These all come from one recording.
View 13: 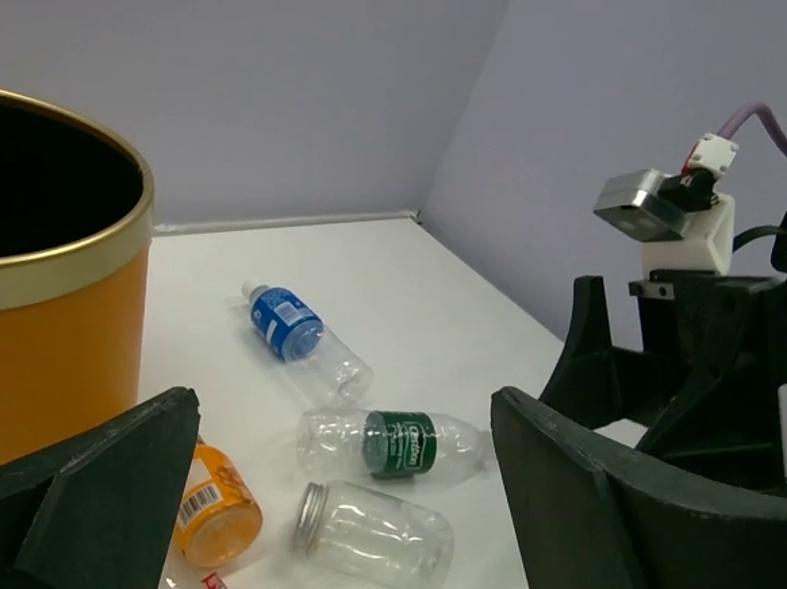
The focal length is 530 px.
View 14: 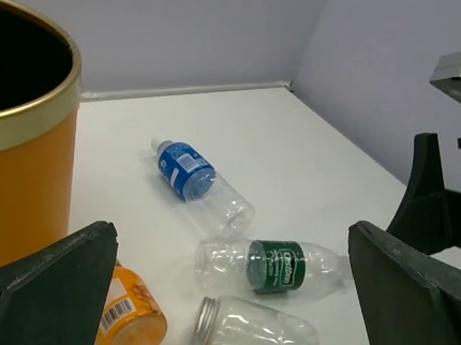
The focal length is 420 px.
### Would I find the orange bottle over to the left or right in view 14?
left

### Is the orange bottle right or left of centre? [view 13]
left

